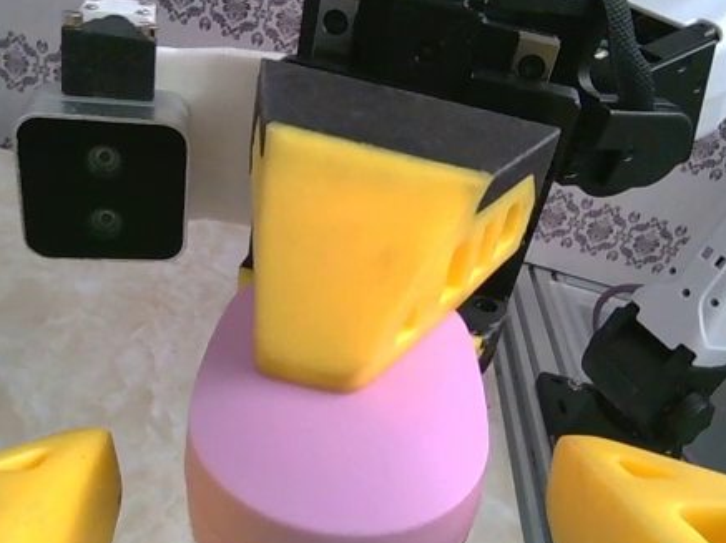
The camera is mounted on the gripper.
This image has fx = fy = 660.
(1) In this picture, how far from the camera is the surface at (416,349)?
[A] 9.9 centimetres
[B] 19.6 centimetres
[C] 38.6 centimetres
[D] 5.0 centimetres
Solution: A
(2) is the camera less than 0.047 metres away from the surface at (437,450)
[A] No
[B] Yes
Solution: A
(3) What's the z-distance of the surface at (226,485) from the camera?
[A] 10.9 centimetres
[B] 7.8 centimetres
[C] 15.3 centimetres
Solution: B
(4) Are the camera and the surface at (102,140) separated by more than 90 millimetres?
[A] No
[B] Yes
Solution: B
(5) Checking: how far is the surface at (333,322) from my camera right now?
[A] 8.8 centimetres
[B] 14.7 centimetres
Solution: A
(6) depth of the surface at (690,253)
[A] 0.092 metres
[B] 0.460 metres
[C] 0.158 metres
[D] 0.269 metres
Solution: B
